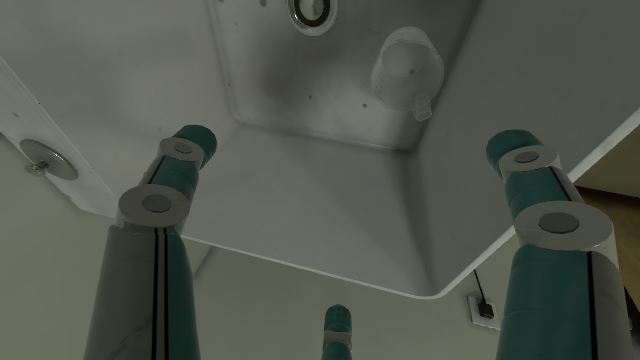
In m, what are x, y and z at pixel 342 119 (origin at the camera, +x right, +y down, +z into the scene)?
(0.049, -0.132, 0.529)

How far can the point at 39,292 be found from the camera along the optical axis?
0.390 m

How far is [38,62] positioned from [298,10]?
340 millimetres

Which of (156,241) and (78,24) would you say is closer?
(156,241)

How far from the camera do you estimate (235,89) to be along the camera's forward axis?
541mm

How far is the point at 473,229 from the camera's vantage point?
270 millimetres

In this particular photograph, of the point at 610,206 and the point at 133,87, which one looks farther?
the point at 610,206

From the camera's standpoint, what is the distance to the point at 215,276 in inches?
32.20

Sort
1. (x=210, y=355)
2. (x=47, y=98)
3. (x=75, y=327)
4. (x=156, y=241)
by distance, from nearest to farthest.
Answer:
(x=156, y=241), (x=47, y=98), (x=75, y=327), (x=210, y=355)

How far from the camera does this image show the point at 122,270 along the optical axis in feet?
0.176

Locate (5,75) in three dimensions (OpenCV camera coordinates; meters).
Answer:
(-0.302, -0.100, 0.233)

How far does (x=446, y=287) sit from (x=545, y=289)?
1.002 ft

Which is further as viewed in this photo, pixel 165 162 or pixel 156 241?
pixel 165 162

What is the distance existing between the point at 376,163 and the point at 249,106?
31.8cm

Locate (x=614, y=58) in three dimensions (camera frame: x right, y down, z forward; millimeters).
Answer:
(183, -75, 150)

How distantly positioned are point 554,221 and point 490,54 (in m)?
0.324

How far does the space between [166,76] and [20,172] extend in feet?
0.776

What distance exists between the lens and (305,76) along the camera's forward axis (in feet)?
1.586

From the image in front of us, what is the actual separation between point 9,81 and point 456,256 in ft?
1.673

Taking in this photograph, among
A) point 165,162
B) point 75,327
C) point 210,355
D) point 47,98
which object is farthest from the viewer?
point 210,355

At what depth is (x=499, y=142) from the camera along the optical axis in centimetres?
10.0

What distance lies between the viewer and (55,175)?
33.6 centimetres

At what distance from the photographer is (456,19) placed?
368mm
